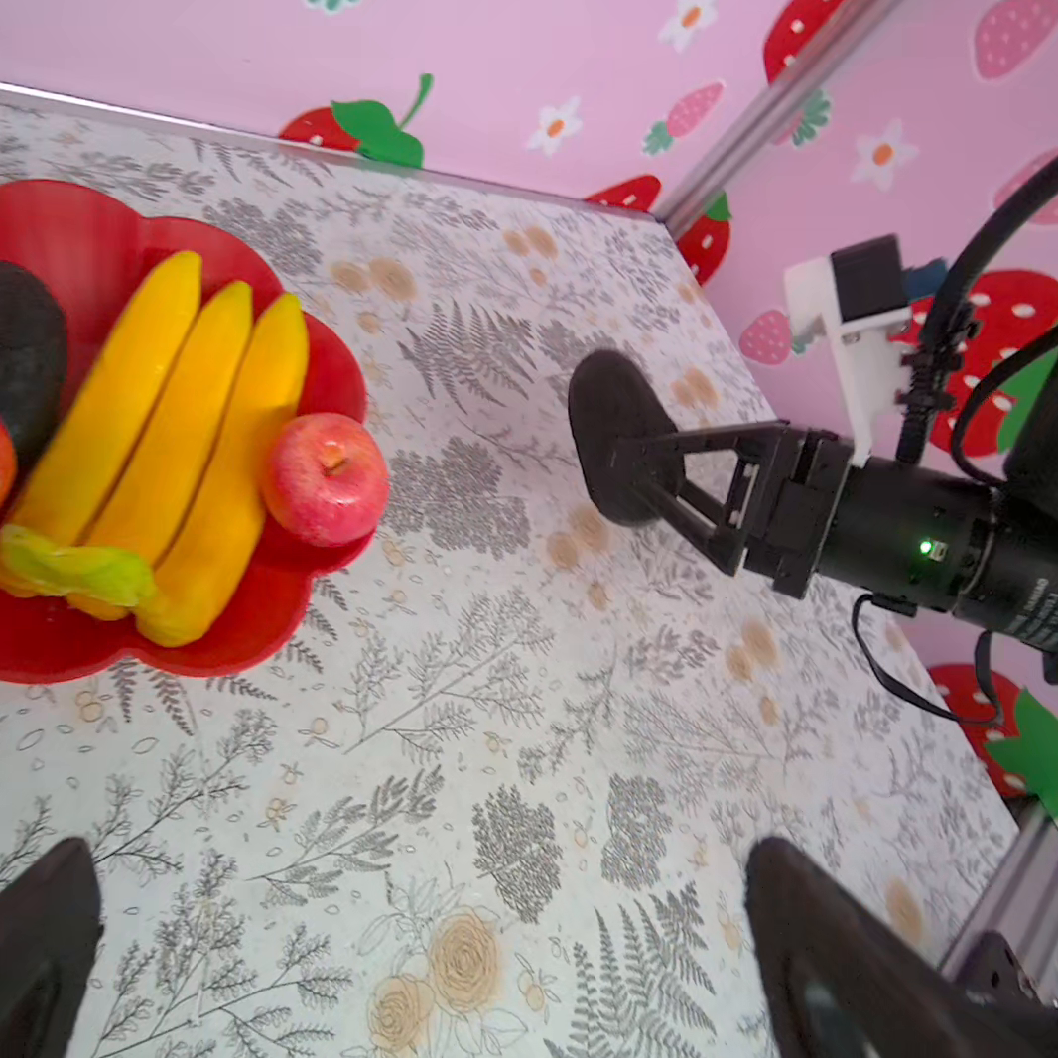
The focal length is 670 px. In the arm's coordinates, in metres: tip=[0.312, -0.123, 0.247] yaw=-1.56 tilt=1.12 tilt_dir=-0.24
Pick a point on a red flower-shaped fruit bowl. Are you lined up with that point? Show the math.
Red flower-shaped fruit bowl: at (40, 210)
Spot straight below the gripper: (156, 945)
Gap right in the picture ≈ -0.129 m
Gap up in the picture ≈ 0.293 m
Picture right, in the arm's axes = (cos(yaw), sin(yaw)) = (cos(-1.56), sin(-1.56)) = (0.011, -1.000)
Picture up, in the arm's axes = (-sin(yaw), cos(yaw)) = (1.000, 0.011)
Move = gap right · picture right + gap up · picture up = -0.129 · (0.011, -1.000) + 0.293 · (1.000, 0.011) = (0.292, 0.132) m
New position = tip + move = (0.312, -0.123) + (0.292, 0.132) = (0.604, 0.009) m
Distance to move = √(0.292² + 0.132²) = 0.320 m
Lined up (within 0.02 m)? 0.320 ≥ 0.02, so no
